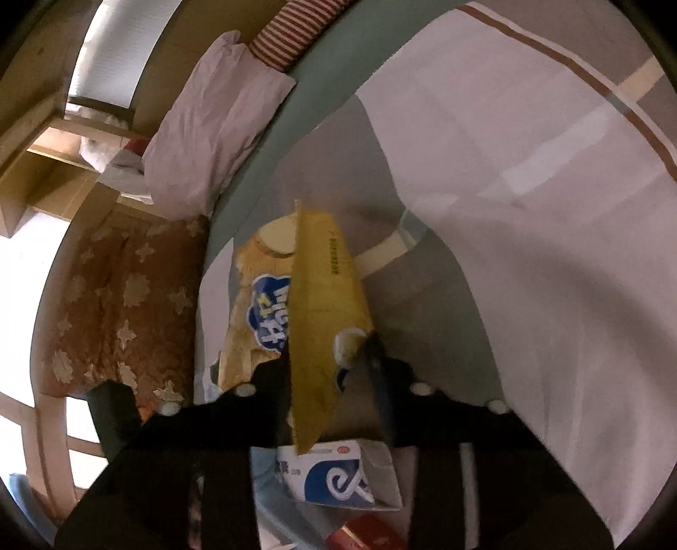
For this image, is the camera closer to the point at (302, 117) or not, when compared with the point at (454, 283)? (Y/N)
Answer:
N
For this image, is the camera closer to the point at (235, 167) or not, when compared with the point at (407, 180)? (Y/N)
Answer:
N
For this image, is the camera closer to the point at (140, 365) or not, when compared with the point at (305, 420)? (Y/N)
Answer:
N
What's the distance from my viewpoint to the point at (521, 218)? Roughly is fine. Reply in plain English.
Answer:
About 9 cm from the camera.
What's the spatial distance between the point at (454, 283) and the point at (302, 117)? Roughly is fine. Reply in plain English.
Answer:
It's about 32 cm.
Judging from the image, how far is the point at (521, 218) from the point at (407, 180)? Roughly is fine. Reply in plain English.
Answer:
Close to 8 cm.
For the log: distance between the point at (305, 420) and the point at (140, 365)? Roughly is fine. Reply in plain English.
Answer:
I get 45 cm.
